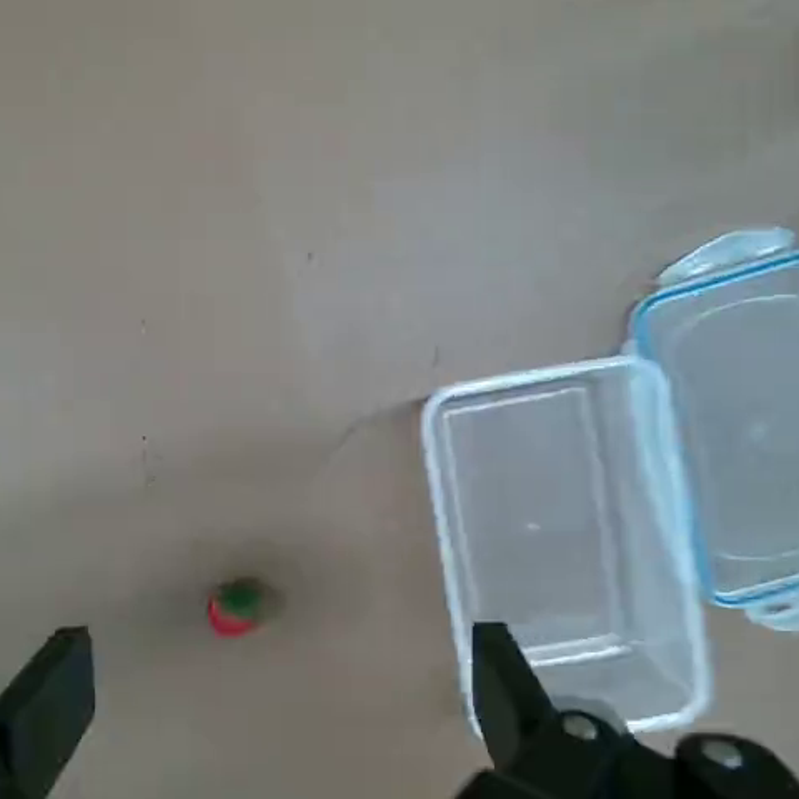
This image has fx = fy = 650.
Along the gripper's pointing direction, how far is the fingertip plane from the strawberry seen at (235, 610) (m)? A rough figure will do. 0.23
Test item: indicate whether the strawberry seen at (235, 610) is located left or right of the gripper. left
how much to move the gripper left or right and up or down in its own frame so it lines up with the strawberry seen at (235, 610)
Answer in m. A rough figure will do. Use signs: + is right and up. -0.05, -0.10
